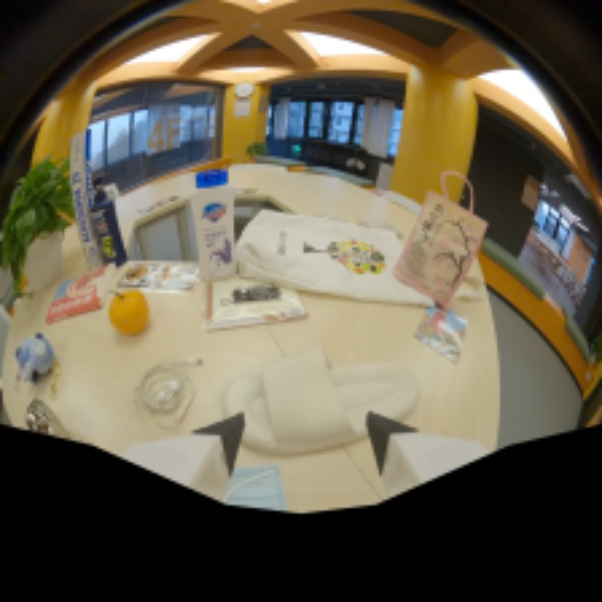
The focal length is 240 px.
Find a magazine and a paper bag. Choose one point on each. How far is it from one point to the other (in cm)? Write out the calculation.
Magazine: at (251, 305), depth ≈ 37.9 cm
Paper bag: at (439, 248), depth ≈ 41.7 cm
Offset across the image ≈ 38.5 cm
Depth offset = 41.7 - 37.9 = 3.8 cm
Straight-line distance = √(offset across the image² + depth offset²) = √(38.5² + 3.8²) = 38.7 cm
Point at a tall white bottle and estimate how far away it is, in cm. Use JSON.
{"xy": [216, 227], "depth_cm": 36.2}
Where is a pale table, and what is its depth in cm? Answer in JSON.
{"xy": [452, 399], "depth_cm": 27.7}
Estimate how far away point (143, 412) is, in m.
0.221
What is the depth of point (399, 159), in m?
2.052
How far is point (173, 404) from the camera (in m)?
0.238
